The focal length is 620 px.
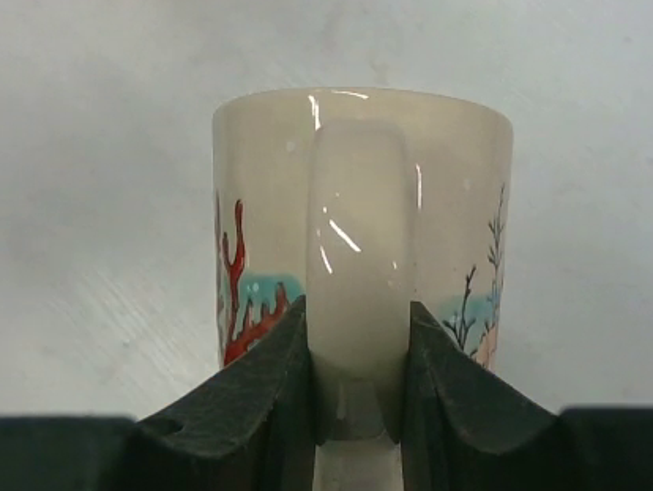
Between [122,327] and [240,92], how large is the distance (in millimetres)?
171

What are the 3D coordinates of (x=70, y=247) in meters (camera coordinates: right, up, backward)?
(-0.167, -0.001, -0.417)

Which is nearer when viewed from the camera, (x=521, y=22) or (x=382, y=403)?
(x=382, y=403)

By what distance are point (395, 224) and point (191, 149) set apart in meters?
0.322

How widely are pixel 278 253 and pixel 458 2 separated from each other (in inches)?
12.56

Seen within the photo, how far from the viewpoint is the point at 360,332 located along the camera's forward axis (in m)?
0.116

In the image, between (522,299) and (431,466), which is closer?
(431,466)

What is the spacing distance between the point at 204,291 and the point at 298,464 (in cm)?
30.3

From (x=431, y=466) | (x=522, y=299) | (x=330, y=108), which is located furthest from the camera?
(x=522, y=299)

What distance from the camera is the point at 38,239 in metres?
0.421

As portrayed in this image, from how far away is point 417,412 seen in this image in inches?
4.14

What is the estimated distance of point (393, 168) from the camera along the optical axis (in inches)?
4.68

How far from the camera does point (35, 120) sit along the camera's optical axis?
1.420 ft

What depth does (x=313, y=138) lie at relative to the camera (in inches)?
5.85

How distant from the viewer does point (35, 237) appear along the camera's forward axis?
42.1cm

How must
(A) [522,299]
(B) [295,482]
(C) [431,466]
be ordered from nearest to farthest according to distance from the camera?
(C) [431,466] < (B) [295,482] < (A) [522,299]

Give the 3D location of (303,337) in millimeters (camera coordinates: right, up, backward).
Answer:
(-4, -17, -120)

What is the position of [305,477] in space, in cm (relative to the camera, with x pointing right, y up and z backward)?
(-0.4, -4.4, -12.0)

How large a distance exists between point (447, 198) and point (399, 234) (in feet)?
0.121

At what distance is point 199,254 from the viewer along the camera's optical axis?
0.406 metres

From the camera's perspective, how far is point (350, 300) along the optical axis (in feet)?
0.378

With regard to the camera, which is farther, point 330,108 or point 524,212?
point 524,212

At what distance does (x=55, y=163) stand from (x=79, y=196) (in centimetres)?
2.9
